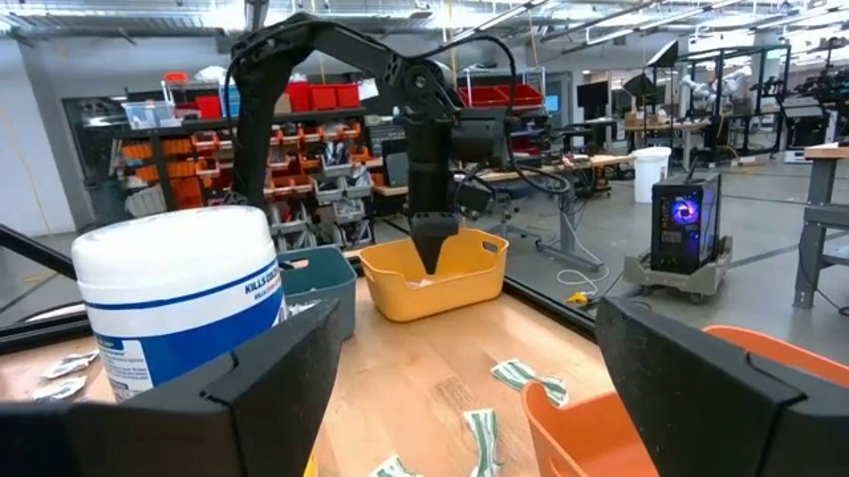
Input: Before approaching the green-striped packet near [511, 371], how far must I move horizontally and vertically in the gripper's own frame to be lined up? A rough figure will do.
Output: right: 8 cm, then down: 22 cm
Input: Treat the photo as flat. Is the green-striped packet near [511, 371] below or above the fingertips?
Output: below
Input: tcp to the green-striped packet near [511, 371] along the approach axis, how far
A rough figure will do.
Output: 27 cm
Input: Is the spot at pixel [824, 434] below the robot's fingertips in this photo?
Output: yes
